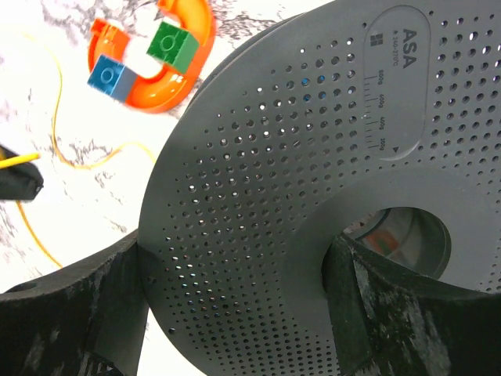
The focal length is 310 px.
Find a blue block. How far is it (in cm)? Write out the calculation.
Position in the image: (112, 77)
Opposite edges: (94, 68), (130, 87)
Span in the image = sqrt((130 - 94)^2 + (87 - 68)^2) = 41 px
Real span ≈ 3.7 cm
Depth = focal length * real span / span in the image = 310 * 3.7 / 41 = 28.0 cm
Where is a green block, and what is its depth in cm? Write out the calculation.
Position in the image: (174, 46)
Opposite edges: (153, 36), (193, 56)
Span in the image = sqrt((193 - 153)^2 + (56 - 36)^2) = 45 px
Real span ≈ 3.8 cm
Depth = focal length * real span / span in the image = 310 * 3.8 / 45 = 26.2 cm
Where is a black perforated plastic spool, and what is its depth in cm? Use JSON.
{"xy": [270, 164], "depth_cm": 10.0}
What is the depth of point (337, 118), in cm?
9.4
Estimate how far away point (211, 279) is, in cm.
11.9
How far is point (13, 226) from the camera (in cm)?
35.5
